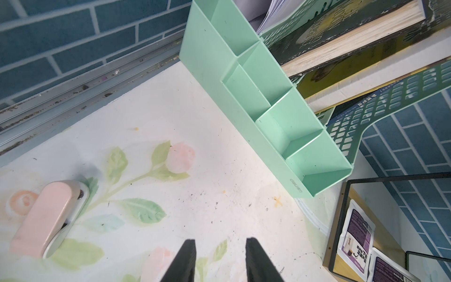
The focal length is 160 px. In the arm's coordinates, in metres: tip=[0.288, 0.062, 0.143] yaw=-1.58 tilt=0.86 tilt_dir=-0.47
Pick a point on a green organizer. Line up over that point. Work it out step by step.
Green organizer: pixel (226, 56)
Spot straight below the gripper: (174, 217)
Offset right in the picture ≈ 0.036 m
Offset up in the picture ≈ 0.193 m
Picture right, in the arm's axes = (cos(yaw), sin(yaw)) = (cos(-1.58), sin(-1.58)) = (-0.009, -1.000)
Picture up, in the arm's axes = (-sin(yaw), cos(yaw)) = (1.000, -0.009)
Move = offset right × picture right + offset up × picture up = 0.036 × (-0.009, -1.000) + 0.193 × (1.000, -0.009) = (0.193, -0.038) m
Goal = tip + move = (0.288, 0.062) + (0.193, -0.038) = (0.481, 0.024) m
Length of the move = √(0.193² + (-0.038)²) = 0.197 m
Lined up before moving (within 0.02 m)? 0.197 ≥ 0.02, so no
